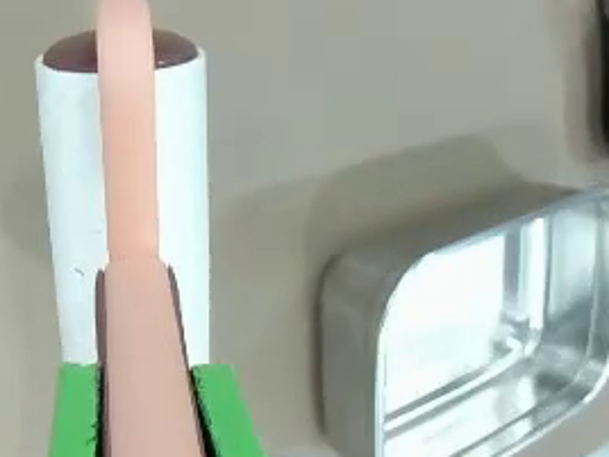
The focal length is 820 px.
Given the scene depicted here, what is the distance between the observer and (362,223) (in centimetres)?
39.3

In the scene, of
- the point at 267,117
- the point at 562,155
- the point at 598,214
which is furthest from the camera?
the point at 562,155

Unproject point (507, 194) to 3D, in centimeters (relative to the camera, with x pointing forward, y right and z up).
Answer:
(44.2, 11.2, 1.8)

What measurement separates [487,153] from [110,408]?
0.343 meters

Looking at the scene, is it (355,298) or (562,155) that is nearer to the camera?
(355,298)

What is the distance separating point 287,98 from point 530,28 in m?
0.170

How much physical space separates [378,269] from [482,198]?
0.108m

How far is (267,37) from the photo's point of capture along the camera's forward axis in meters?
0.337

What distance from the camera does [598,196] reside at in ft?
1.369

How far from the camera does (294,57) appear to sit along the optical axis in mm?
347

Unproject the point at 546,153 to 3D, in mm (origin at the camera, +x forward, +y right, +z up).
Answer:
(470, 143, 42)

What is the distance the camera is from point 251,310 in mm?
364

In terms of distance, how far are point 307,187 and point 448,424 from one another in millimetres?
163

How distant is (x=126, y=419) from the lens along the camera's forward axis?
0.124 metres

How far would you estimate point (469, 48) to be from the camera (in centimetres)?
41.2

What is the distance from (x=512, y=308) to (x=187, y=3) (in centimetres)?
27.6

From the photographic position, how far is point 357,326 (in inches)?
13.92

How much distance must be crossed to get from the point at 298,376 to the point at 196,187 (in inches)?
7.90

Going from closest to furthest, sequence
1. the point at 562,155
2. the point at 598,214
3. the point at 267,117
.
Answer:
the point at 267,117 → the point at 598,214 → the point at 562,155

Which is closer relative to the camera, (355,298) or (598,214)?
(355,298)

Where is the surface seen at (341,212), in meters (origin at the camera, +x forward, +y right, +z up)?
(0.383, 0.018, 0.007)

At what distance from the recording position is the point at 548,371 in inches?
18.86

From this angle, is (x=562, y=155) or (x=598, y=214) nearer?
(x=598, y=214)
